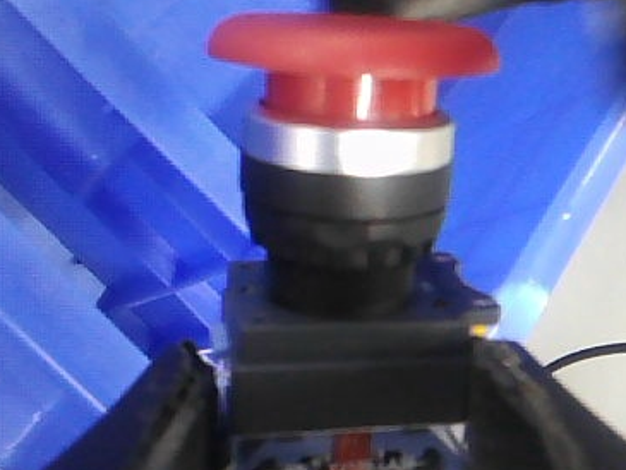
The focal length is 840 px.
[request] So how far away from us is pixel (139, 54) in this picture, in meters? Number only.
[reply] 0.194
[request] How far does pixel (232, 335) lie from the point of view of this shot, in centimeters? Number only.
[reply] 10.6
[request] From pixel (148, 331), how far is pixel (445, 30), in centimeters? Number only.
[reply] 25.0
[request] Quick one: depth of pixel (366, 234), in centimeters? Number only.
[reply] 10.3
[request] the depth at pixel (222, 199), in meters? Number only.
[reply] 0.198
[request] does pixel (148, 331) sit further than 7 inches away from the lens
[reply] yes
